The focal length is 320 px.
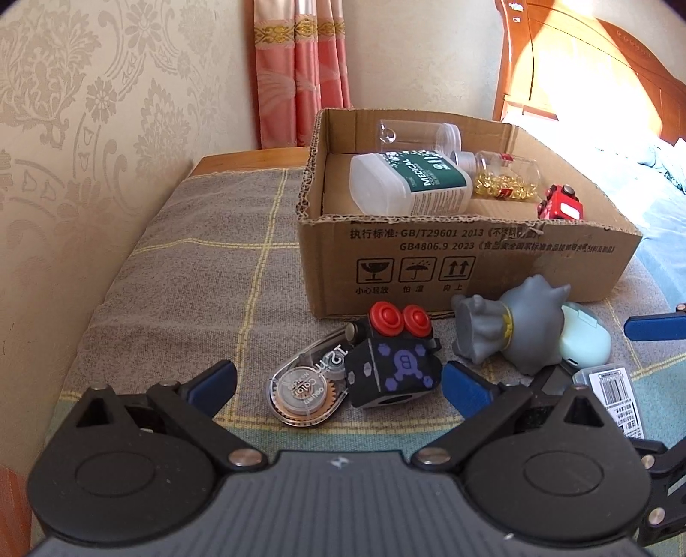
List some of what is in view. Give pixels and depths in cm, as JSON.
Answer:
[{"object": "checked cloth", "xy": [180, 274], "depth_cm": 22.7}]

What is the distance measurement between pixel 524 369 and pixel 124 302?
0.937ft

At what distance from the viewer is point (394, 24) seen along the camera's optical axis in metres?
0.94

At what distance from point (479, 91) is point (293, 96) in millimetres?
959

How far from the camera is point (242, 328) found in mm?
202

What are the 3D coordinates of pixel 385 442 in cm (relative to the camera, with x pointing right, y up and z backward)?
(2.4, -8.0, -15.1)

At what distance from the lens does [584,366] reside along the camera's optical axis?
0.16 meters

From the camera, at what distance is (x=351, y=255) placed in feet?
0.54

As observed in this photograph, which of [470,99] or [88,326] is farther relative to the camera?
[470,99]

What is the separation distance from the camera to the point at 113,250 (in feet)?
0.80

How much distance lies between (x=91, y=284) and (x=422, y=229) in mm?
258

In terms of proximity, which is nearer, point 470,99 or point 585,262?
point 585,262

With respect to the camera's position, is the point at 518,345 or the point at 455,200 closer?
the point at 518,345

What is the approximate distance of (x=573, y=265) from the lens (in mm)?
172

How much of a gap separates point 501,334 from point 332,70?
0.94m

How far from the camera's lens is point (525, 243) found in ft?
0.53

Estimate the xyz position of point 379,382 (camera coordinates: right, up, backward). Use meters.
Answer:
(0.018, -0.042, -0.137)

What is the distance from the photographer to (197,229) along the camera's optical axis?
0.27 m
